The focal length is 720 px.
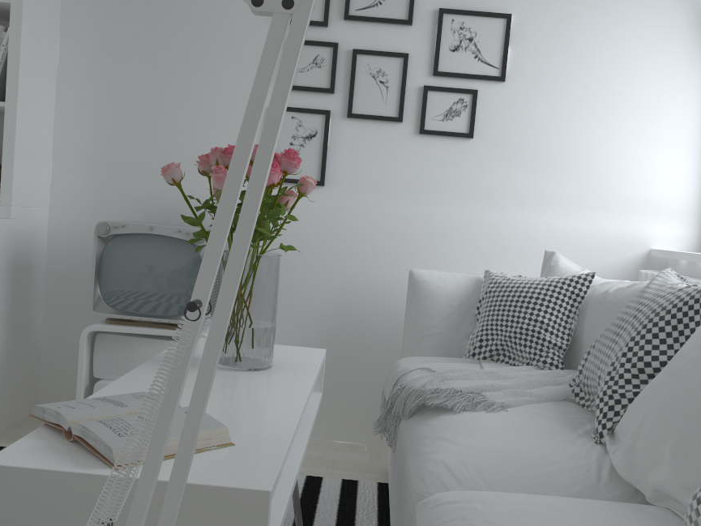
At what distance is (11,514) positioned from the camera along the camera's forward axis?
111cm

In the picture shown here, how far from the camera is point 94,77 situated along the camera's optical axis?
9.69 ft

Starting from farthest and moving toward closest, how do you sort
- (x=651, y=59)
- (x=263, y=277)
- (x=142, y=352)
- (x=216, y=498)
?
(x=651, y=59) → (x=142, y=352) → (x=263, y=277) → (x=216, y=498)

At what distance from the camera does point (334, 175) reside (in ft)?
9.65

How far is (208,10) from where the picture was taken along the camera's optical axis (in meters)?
2.92

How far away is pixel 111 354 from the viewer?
2.65 m

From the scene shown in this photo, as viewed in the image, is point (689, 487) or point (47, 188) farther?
point (47, 188)

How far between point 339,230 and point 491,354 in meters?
0.85

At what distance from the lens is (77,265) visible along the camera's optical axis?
3.00 meters

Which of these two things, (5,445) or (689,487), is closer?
(689,487)

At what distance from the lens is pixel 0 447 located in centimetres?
261

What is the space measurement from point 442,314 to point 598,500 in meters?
1.30

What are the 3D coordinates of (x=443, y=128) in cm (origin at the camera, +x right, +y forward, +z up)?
(38, 291, 54)

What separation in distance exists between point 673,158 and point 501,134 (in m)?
0.70

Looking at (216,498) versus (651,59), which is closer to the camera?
(216,498)

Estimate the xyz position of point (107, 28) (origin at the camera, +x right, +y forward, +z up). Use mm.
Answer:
(-990, 2941, 954)

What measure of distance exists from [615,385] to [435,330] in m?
0.95

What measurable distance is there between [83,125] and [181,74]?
0.45 meters

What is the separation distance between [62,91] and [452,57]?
1.60 metres

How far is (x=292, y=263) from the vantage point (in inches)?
117

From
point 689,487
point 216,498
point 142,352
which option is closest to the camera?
point 216,498

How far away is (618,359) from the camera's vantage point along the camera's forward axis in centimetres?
180

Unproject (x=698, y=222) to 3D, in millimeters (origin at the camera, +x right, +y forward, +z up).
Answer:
(1414, 2900, 164)
